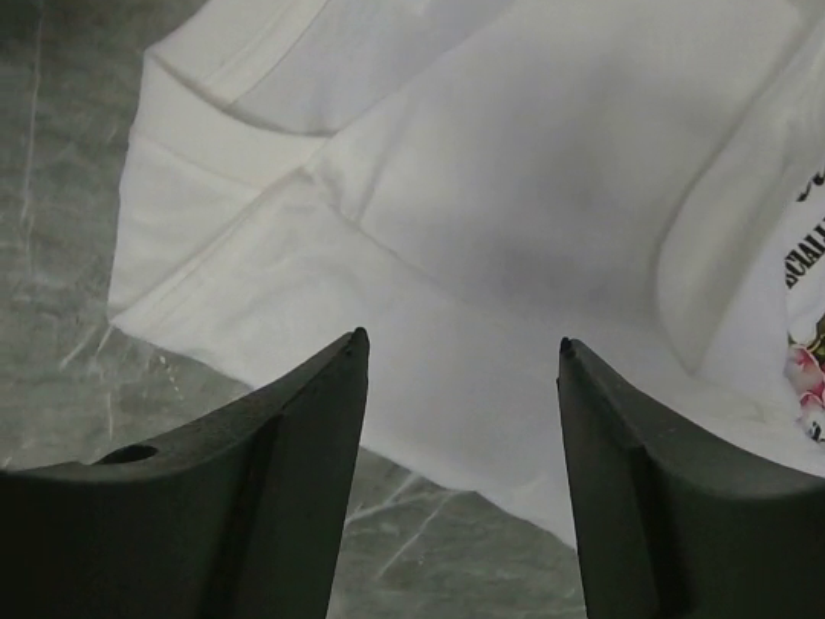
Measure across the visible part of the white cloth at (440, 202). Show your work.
True size ≈ 24.0 cm
Opposite edges: (125, 176), (770, 231)
Size in the image = sqrt((770 - 125)^2 + (231 - 176)^2) = 647 px
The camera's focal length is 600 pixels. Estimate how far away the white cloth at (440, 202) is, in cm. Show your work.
Distance from the camera = focal length * true size / size in the image = 600 * 24.0 / 647 = 22.3 cm
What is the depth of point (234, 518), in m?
0.073
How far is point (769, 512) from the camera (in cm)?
4.3
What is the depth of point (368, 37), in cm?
20.0
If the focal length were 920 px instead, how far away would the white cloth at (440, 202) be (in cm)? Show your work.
Distance from the camera = focal length * true size / size in the image = 920 * 24.0 / 647 = 34.1 cm
